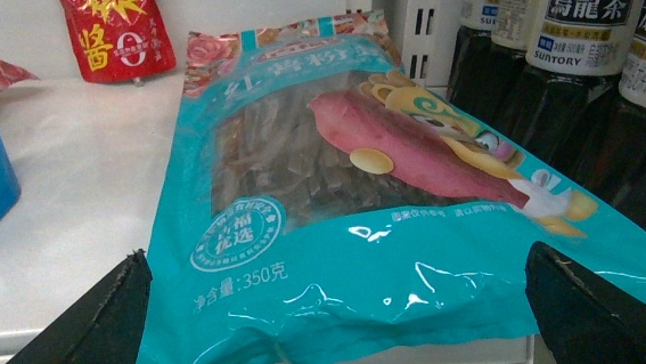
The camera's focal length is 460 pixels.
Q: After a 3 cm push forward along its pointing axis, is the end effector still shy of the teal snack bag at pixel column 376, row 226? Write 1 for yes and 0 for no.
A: 1
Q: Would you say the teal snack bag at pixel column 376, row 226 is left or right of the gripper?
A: I'm going with right.
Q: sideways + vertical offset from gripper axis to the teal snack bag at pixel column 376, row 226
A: You'd move 2.2 cm to the right and 3.5 cm down.
